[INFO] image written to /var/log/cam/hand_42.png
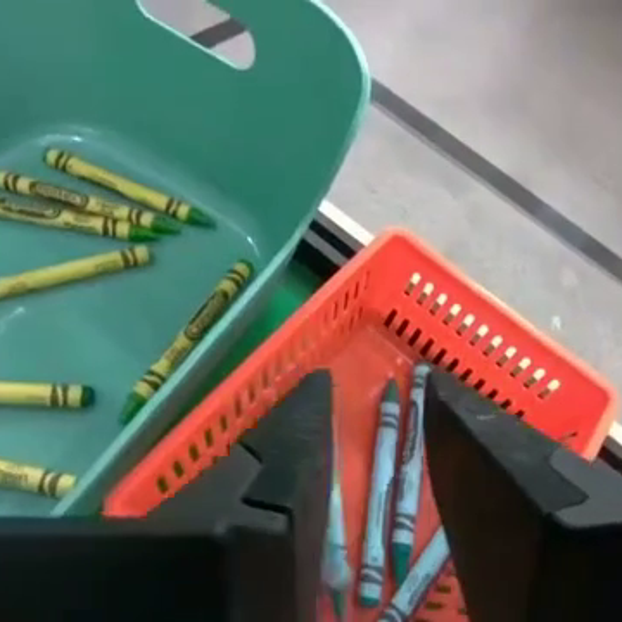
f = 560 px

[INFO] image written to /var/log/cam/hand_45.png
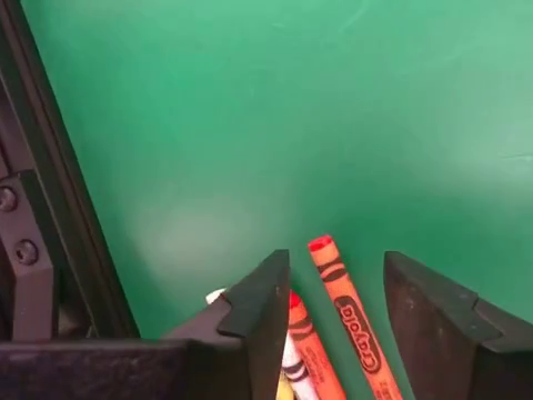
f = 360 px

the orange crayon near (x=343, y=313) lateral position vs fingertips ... Right: 0.2 cm.
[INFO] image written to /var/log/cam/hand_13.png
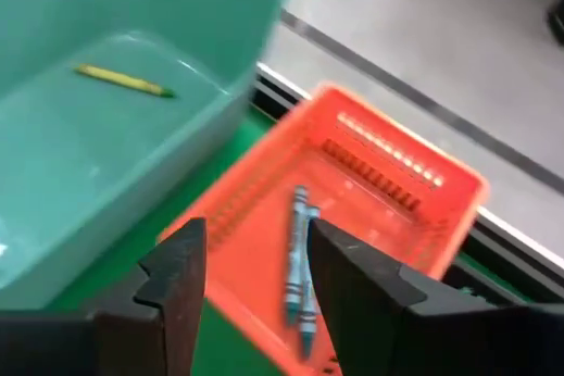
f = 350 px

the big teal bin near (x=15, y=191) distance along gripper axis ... 12.7 cm.
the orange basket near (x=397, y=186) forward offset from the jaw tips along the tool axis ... 12.5 cm.
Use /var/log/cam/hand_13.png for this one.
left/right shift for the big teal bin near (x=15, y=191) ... Left: 16.0 cm.
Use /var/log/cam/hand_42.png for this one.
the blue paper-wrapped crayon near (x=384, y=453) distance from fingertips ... 13.1 cm.
